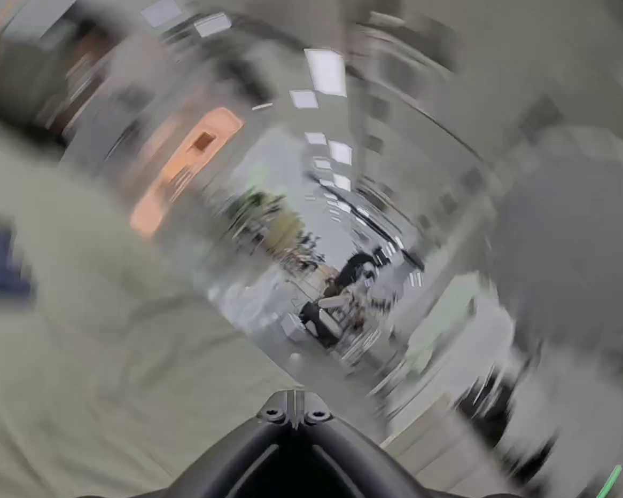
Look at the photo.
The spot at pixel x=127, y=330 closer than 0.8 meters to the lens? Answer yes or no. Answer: Yes.
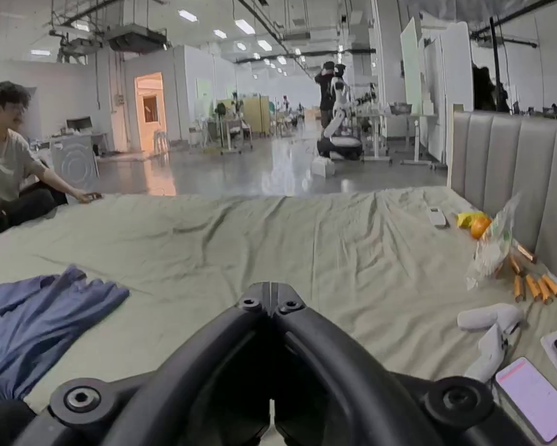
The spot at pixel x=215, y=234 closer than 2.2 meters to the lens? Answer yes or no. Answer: Yes.
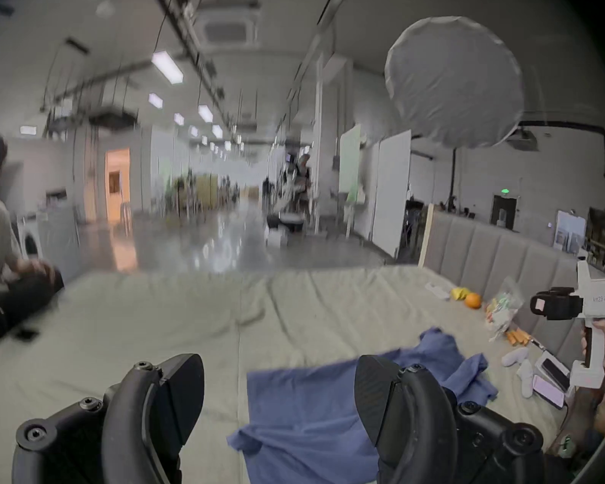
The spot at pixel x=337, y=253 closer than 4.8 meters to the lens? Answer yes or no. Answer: Yes.
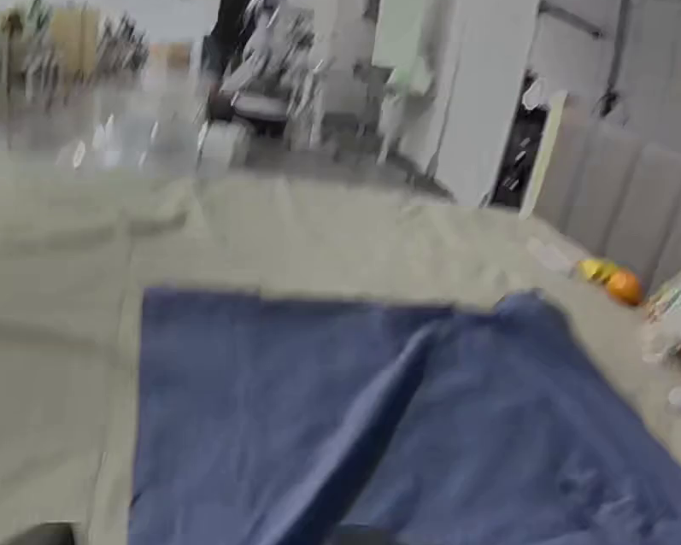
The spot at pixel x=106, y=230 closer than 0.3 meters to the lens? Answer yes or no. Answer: No.
